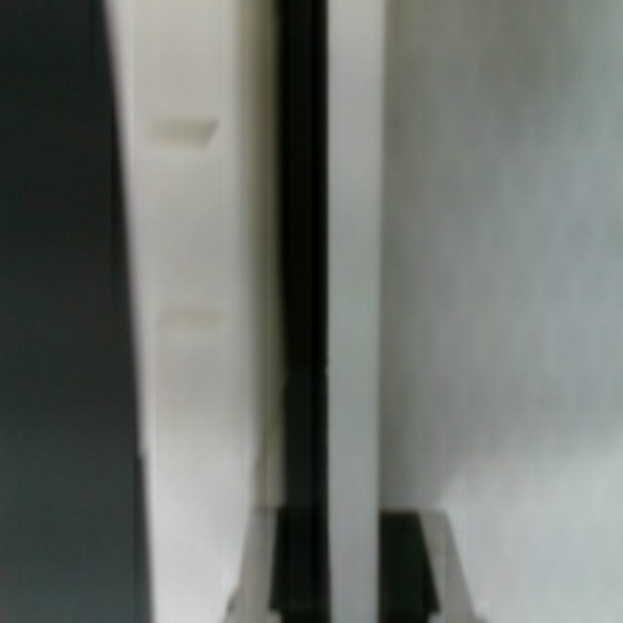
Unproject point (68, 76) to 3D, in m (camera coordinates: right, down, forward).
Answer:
(-0.060, -0.031, 0.107)

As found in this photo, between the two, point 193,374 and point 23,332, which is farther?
point 23,332

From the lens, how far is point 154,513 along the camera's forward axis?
0.086 m

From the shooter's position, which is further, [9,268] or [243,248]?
[9,268]

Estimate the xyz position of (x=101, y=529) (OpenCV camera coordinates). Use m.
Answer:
(-0.059, 0.035, 0.121)

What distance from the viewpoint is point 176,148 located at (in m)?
0.077

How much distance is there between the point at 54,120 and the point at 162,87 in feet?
0.163

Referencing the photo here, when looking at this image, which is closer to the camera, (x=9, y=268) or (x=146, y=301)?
(x=146, y=301)

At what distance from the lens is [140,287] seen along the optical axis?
8.1cm

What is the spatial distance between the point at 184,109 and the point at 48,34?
0.054 metres

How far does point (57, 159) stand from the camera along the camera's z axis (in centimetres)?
11.0

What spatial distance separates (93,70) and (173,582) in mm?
70

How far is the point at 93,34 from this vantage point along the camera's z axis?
0.342ft

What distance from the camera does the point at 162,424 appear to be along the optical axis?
0.084 metres

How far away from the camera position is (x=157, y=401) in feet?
0.273

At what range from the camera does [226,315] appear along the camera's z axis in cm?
8.0

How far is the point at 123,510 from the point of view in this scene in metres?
0.120

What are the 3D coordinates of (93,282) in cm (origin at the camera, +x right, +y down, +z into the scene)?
(-5.7, -0.3, 11.2)

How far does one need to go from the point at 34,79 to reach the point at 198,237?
61 mm

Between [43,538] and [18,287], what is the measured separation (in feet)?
0.132

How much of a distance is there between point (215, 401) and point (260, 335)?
1.1 centimetres
